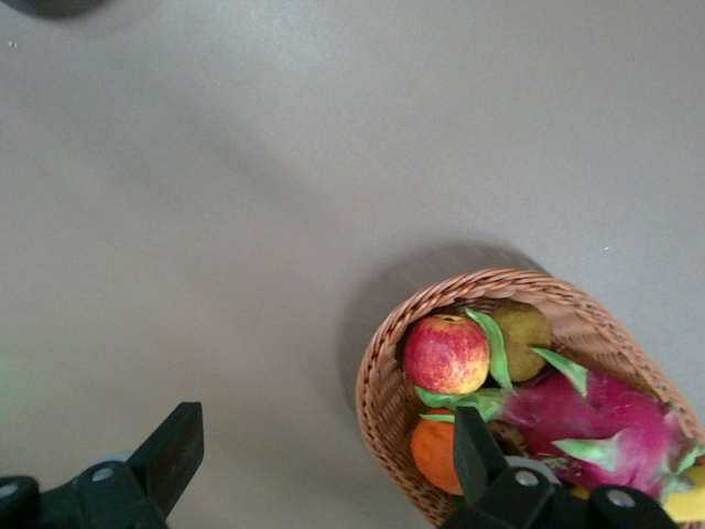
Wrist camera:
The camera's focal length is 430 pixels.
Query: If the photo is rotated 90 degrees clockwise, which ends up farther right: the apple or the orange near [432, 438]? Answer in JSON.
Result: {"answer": "the apple"}
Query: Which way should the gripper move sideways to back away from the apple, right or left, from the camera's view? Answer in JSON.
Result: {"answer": "left"}
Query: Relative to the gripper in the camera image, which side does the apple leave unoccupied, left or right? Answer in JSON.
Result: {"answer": "left"}
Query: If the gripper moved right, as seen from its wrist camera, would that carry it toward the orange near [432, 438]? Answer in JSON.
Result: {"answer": "yes"}
